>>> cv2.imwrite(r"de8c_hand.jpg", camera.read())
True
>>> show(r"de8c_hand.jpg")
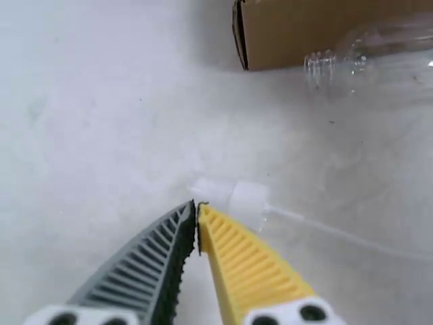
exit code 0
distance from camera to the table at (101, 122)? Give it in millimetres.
About 204 mm.
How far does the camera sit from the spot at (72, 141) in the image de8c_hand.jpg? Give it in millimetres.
About 201 mm.
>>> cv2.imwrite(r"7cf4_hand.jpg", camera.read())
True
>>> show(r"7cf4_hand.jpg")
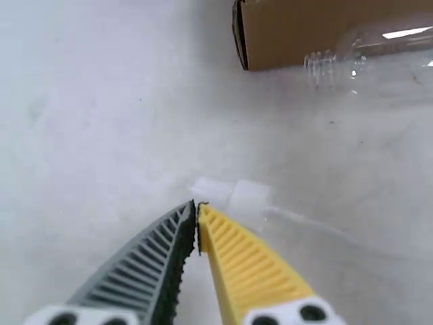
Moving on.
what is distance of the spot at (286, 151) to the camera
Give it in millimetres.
About 172 mm.
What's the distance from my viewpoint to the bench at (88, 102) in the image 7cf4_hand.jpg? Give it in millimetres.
About 214 mm.
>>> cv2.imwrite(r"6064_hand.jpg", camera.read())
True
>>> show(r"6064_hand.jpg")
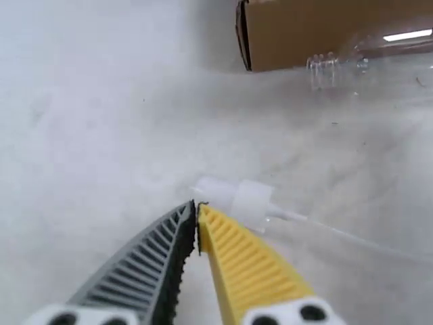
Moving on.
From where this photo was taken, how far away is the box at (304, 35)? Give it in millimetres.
About 174 mm.
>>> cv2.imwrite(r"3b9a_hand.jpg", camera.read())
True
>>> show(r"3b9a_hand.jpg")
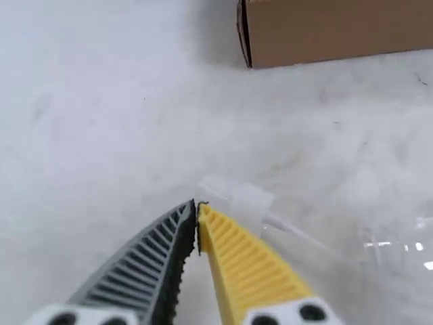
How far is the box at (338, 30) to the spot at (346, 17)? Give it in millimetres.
About 8 mm.
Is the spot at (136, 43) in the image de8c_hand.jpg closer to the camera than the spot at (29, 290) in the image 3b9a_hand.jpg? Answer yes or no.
No.
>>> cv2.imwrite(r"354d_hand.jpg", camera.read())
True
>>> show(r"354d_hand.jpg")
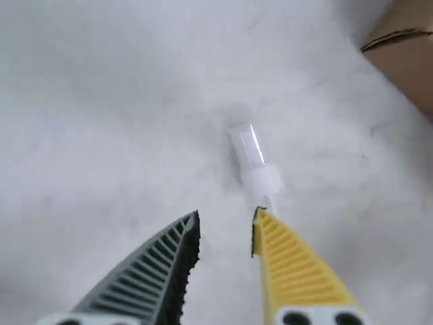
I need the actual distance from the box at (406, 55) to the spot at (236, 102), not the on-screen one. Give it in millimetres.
About 91 mm.
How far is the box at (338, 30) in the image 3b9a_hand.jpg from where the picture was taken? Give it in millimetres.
About 172 mm.
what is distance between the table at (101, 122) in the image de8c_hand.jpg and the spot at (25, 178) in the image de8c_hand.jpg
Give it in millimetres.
About 58 mm.
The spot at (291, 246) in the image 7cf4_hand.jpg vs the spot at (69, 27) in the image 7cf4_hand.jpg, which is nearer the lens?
The spot at (291, 246) in the image 7cf4_hand.jpg.
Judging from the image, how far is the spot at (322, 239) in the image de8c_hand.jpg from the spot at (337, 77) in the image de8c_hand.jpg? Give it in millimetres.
About 99 mm.
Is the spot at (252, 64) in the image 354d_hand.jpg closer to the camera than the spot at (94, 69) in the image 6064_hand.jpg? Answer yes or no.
Yes.
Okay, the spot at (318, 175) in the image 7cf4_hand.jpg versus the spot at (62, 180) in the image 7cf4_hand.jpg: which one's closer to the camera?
The spot at (318, 175) in the image 7cf4_hand.jpg.
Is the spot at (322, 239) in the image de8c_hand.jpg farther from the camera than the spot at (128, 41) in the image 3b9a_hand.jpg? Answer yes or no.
No.
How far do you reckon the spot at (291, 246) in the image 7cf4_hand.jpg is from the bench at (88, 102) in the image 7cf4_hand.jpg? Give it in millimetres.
About 165 mm.
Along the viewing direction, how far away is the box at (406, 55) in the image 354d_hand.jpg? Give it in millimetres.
About 157 mm.
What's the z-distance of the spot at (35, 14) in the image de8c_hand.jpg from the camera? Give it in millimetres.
About 272 mm.
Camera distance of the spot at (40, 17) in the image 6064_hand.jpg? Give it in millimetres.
About 270 mm.
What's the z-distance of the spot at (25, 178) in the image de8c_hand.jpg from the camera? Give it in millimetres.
About 195 mm.
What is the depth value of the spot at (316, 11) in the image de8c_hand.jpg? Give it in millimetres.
About 161 mm.
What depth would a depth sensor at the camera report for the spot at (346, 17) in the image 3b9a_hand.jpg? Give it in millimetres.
About 165 mm.
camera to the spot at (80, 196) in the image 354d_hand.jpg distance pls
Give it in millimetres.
About 180 mm.
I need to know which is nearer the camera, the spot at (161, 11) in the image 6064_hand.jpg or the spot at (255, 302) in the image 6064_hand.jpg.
The spot at (255, 302) in the image 6064_hand.jpg.
